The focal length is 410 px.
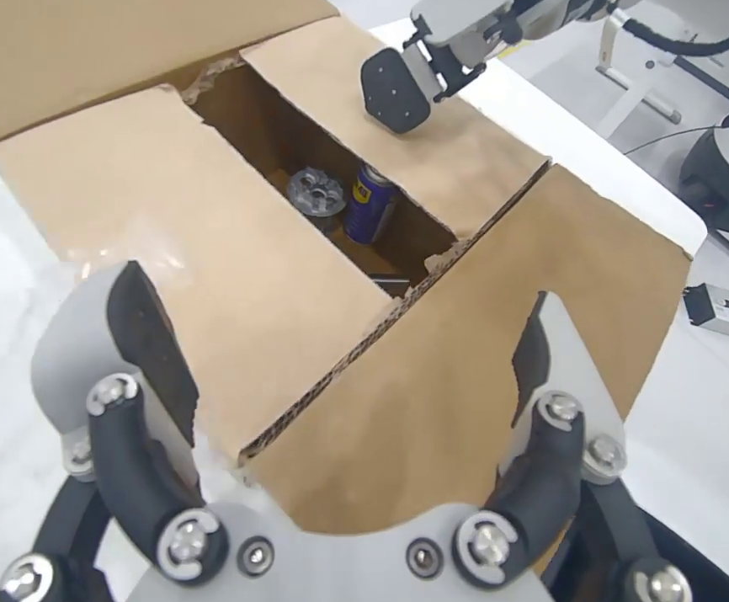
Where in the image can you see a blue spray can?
(372,200)

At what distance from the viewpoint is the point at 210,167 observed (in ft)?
0.776

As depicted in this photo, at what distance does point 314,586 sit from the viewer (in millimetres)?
59

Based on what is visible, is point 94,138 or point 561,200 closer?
point 94,138

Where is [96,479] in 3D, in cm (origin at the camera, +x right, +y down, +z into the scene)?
(-5.4, 3.6, 7.7)

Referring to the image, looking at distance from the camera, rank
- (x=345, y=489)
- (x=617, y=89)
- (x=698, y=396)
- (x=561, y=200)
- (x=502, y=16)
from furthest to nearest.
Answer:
1. (x=617, y=89)
2. (x=698, y=396)
3. (x=561, y=200)
4. (x=502, y=16)
5. (x=345, y=489)

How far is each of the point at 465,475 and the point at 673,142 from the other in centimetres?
229.3

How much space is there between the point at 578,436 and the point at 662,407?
130.8 cm

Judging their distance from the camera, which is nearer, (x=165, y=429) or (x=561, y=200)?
(x=165, y=429)

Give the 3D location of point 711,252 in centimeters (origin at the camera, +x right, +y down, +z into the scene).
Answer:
(131.0, -18.2, 152.4)

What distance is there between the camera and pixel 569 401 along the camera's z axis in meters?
0.086

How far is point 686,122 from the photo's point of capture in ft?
6.548

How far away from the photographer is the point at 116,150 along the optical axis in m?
0.225

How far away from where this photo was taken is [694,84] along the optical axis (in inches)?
88.12

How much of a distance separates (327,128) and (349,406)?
19.6cm

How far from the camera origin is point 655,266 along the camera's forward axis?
272 mm

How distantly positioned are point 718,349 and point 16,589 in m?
1.683

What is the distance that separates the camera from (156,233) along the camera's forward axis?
8.23 inches
